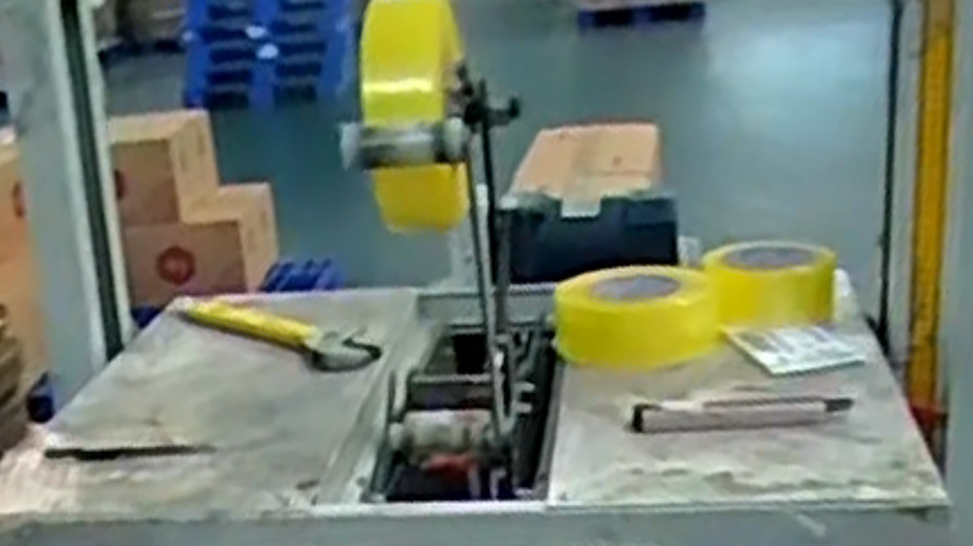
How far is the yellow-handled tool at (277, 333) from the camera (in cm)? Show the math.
Edges: (174, 303), (375, 361)
True size across the line of sight ≈ 19.0 cm
Size in pixels = √((375 − 174)² + (361 − 303)²) = 209 px
Focal length ≈ 1450 px
Distance from the camera = focal length × true size ÷ size in pixels = 1450 × 19.0 ÷ 209 = 131.8 cm
